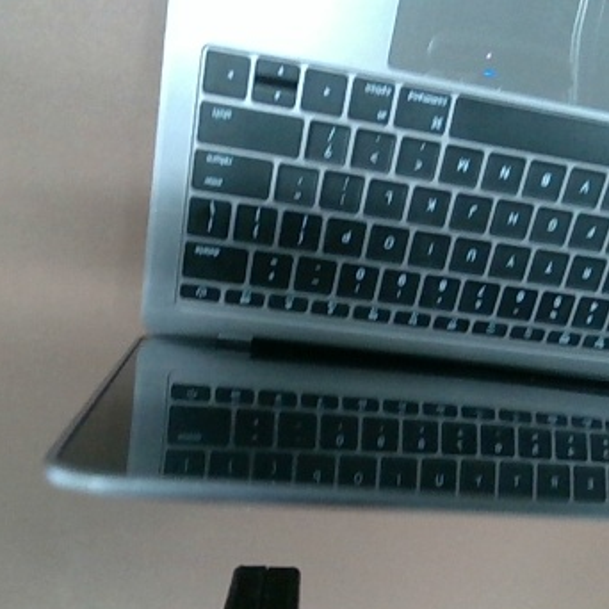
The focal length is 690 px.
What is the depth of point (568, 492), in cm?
26.5
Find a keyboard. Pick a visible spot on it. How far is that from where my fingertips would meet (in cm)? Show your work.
Where the fingertips would meet: at (264, 608), depth ≈ 16.4 cm
Keyboard: at (406, 207), depth ≈ 28.8 cm
Forward = object depth − fingertip depth = 28.8 − 16.4 = 12.4 cm
Right of the fingertips ≈ 5.1 cm
Down from the fingertips ≈ -12.1 cm
Distance = √(forward² + right² + down²) = √(12.4² + 5.1² + (-12.1)²) = 18.1 cm
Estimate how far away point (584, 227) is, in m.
0.30
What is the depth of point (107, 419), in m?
0.25
